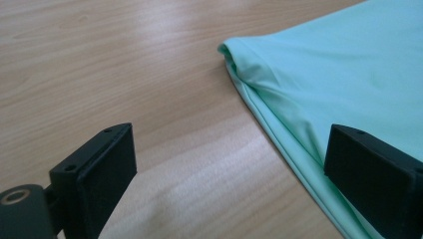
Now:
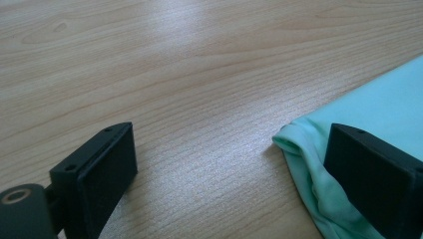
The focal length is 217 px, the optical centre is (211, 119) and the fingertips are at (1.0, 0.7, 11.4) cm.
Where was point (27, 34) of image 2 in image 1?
[62, 23]
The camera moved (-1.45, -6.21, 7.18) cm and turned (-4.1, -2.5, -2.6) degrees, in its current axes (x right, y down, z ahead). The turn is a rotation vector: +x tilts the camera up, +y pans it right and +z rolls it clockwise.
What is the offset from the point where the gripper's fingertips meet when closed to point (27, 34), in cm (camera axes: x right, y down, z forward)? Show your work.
Same point in image 1: (62, 23)
Lens distortion: small
Without the rotation = (62, 23) rotated by (4.1, 2.5, 2.6) degrees = (75, 0)
Shift in x = 75 - 27 = 48 px
Pixels from centre = 75 - 211 = -136 px
Depth = (focal length * move right - pixels from centre * move ahead) / shift = (217 * (-1.45) - (-136) * 7.18) / 48 = (-314.65 - (-976.48)) / 48 = 661.83 / 48 = 13.8 cm
Right of the camera = (x - centre x) * depth / focal length = (27 - 211) * 13.8 / 217 = -11.7 cm
Down from the camera = (y - centre y) * depth / focal length = (34 - 119) * 13.8 / 217 = -5.4 cm
From the fingertips = (right, down, depth) - fingertips = (-11.7, -5.4, 13.8) - (1.0, 0.7, 11.4) = (-12.7, -6.1, 2.4) cm
Would the fingertips close on that exact spot? no
